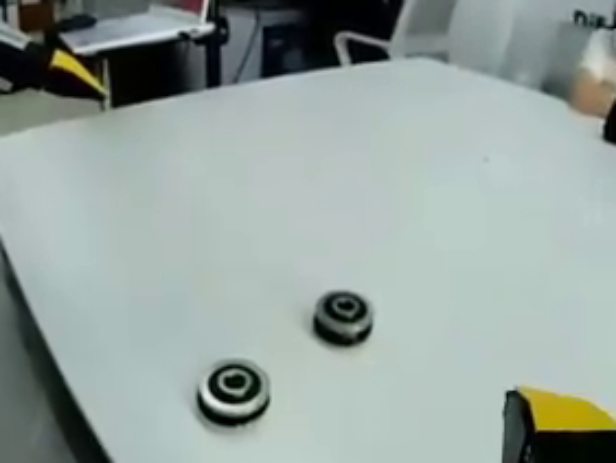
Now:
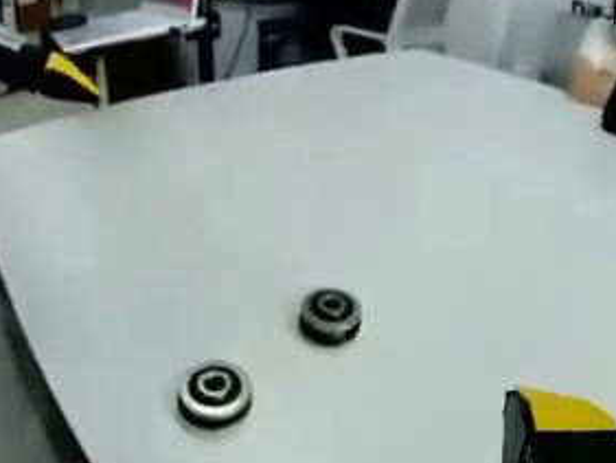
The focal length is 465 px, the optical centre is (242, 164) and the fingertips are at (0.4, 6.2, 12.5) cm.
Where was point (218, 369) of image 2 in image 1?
[237, 368]
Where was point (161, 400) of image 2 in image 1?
[181, 397]
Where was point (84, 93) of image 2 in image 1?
[90, 91]
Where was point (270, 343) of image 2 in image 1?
[286, 343]
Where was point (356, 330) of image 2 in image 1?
[368, 331]
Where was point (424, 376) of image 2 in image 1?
[431, 377]
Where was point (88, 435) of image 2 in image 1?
[106, 431]
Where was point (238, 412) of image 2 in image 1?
[256, 410]
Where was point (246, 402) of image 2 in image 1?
[264, 400]
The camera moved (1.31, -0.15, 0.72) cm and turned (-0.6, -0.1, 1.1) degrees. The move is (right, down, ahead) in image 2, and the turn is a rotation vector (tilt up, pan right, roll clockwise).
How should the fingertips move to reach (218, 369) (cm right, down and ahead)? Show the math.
In image 1: (237, 368)
Lens distortion: too large to triangulate
Depth by eye ≈ 25.4 cm
Right of the camera ≈ -1.4 cm
Down from the camera ≈ 12.0 cm
From the fingertips = (right, down, depth) - fingertips = (-1.4, 12.0, 25.4) - (0.4, 6.2, 12.5) = (-1.8, 5.8, 12.9) cm
Between the fingers? no
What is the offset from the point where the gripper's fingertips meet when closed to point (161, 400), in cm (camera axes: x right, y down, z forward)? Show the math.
In image 1: (181, 397)
Lens distortion: too large to triangulate
Depth by eye ≈ 25.3 cm
Right of the camera ≈ -4.9 cm
Down from the camera ≈ 14.2 cm
From the fingertips = (right, down, depth) - fingertips = (-4.9, 14.2, 25.3) - (0.4, 6.2, 12.5) = (-5.3, 8.0, 12.8) cm
Between the fingers? no
